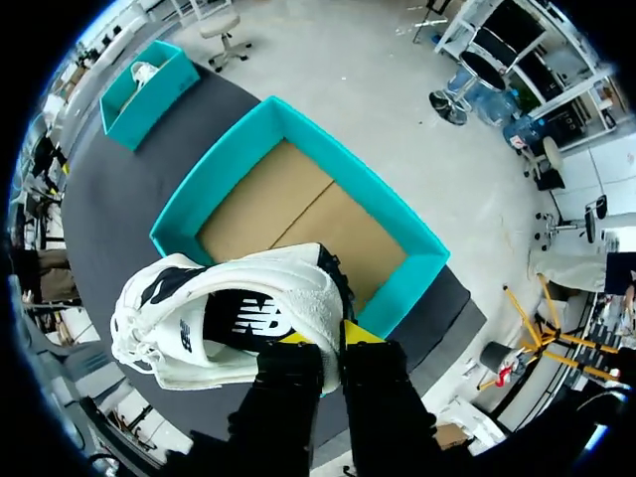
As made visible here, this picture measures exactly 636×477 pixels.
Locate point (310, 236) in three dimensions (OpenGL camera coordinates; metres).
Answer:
(-0.044, 0.016, -0.392)

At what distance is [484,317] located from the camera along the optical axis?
42.9cm

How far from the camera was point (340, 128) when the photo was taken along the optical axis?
47.19 inches

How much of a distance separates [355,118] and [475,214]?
1.089 meters

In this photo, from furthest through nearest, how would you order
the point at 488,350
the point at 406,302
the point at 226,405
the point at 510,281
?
the point at 510,281 → the point at 488,350 → the point at 226,405 → the point at 406,302

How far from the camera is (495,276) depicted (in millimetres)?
1269

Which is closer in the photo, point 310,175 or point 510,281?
point 310,175

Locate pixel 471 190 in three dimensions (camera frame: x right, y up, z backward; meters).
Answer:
(1.023, 0.403, -1.272)

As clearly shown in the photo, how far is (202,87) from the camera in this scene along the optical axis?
375 millimetres

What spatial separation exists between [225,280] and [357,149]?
1276mm

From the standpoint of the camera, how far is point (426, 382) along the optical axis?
412 mm

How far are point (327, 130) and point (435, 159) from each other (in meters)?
0.767

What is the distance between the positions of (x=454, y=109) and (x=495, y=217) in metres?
0.930

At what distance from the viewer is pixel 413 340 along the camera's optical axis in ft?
1.344

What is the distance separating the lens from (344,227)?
0.396 metres

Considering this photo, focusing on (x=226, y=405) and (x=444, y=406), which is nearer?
(x=226, y=405)

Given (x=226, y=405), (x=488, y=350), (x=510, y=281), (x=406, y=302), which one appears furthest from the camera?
(x=510, y=281)

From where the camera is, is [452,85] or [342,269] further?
[452,85]

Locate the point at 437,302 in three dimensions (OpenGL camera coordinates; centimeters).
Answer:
(23.3, -13.0, -41.6)

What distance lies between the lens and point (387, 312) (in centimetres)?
30.4

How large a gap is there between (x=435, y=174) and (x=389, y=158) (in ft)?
1.151

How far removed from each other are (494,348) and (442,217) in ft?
3.799

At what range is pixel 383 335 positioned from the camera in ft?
0.871
